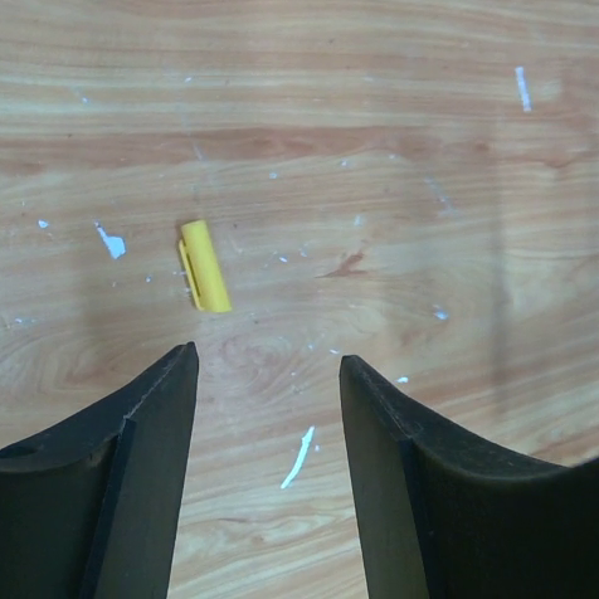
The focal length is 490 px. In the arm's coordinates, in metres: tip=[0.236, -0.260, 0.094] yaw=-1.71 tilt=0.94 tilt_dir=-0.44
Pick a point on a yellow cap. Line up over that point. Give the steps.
Yellow cap: pixel (195, 247)
Where the gripper would land: (200, 341)
Gap right in the image ≈ -0.006 m
Gap up in the image ≈ 0.042 m
Image right, in the arm's axes = (cos(yaw), sin(yaw)) = (cos(-1.71), sin(-1.71)) = (-0.139, -0.990)
Image up, in the arm's axes = (-sin(yaw), cos(yaw)) = (0.990, -0.139)
Move = gap right × image right + gap up × image up = -0.006 × (-0.139, -0.990) + 0.042 × (0.990, -0.139) = (0.042, 0.000) m
New position = tip + move = (0.236, -0.260) + (0.042, 0.000) = (0.278, -0.260) m
Length of the move = √(0.042² + 0.000²) = 0.042 m
Lined up to begin with (within 0.02 m)? 0.042 ≥ 0.02, so no
